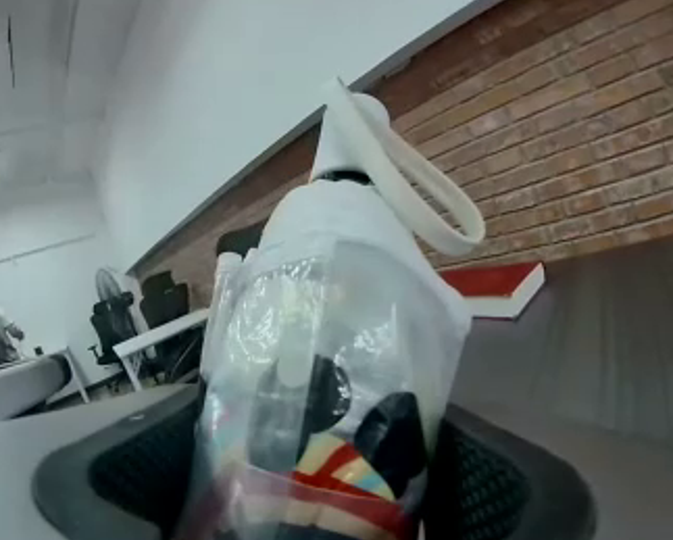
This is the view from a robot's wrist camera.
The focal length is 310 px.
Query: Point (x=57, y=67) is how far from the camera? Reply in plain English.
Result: Approximately 1.84 m.
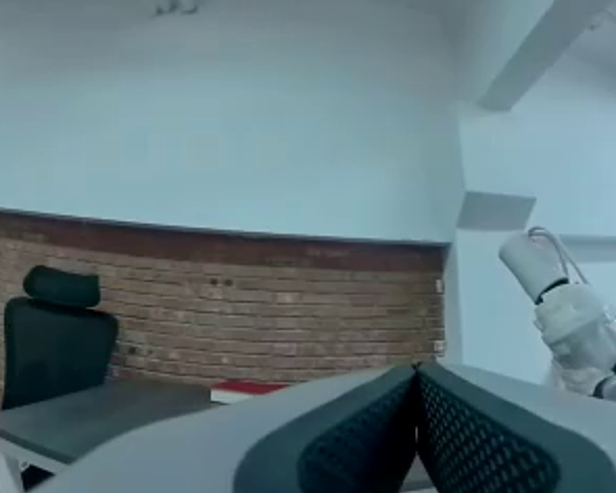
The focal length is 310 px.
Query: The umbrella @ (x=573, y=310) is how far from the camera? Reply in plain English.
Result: Approximately 0.17 m.
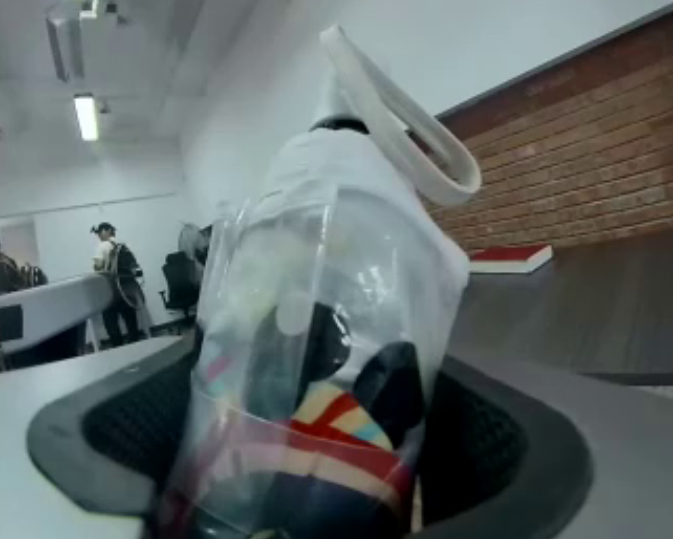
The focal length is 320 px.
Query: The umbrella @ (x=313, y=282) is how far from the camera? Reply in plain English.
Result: Approximately 0.07 m.
